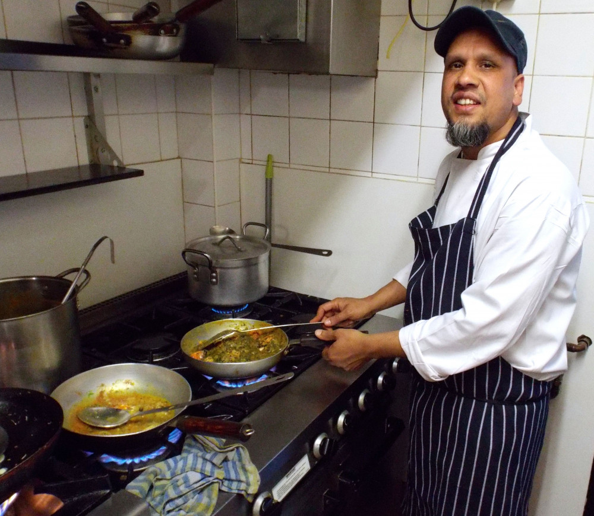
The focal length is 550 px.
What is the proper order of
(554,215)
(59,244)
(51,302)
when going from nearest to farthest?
(554,215) < (51,302) < (59,244)

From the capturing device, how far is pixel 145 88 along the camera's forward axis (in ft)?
5.17

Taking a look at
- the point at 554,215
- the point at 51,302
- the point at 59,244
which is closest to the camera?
the point at 554,215

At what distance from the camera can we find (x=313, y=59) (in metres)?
1.28

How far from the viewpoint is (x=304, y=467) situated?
42.1 inches

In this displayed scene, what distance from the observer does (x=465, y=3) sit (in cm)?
131

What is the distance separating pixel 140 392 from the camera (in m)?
1.14

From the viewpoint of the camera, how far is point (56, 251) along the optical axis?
55.2 inches

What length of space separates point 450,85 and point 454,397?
0.63m

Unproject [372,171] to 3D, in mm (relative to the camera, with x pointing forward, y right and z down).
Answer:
(1553, 210, -244)

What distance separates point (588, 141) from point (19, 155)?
51.6 inches

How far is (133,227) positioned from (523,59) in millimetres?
1100

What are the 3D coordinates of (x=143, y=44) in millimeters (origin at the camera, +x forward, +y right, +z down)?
(1220, -338, -470)

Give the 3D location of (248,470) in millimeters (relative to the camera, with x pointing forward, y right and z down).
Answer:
(903, -79, 347)

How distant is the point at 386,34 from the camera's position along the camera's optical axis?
1.43m

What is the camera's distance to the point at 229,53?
4.65 ft

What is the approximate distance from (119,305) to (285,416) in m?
0.65

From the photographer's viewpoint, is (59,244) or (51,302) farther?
(59,244)

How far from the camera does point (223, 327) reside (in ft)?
4.48

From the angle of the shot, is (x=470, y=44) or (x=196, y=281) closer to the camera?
(x=470, y=44)

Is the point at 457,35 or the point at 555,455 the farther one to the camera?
the point at 555,455

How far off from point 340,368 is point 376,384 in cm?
12

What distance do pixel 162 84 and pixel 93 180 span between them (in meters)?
0.48
